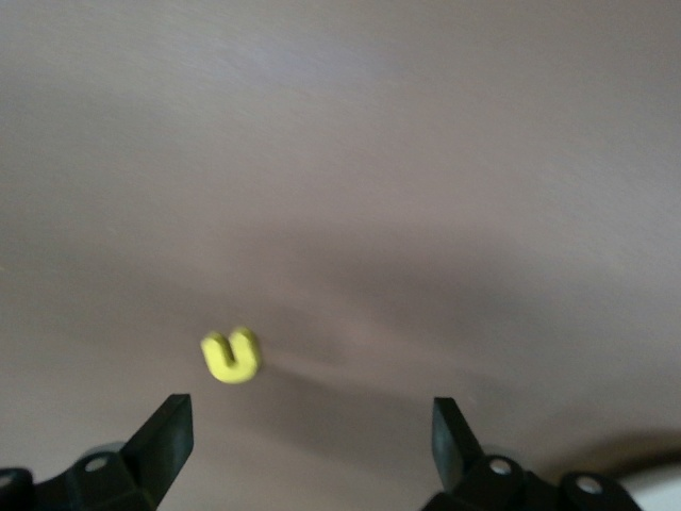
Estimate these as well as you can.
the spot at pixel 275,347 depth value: 20.6cm
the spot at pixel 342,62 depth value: 17.8cm
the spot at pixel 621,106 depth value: 17.9cm
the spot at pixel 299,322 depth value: 20.3cm
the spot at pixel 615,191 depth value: 18.6cm
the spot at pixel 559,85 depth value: 17.8cm
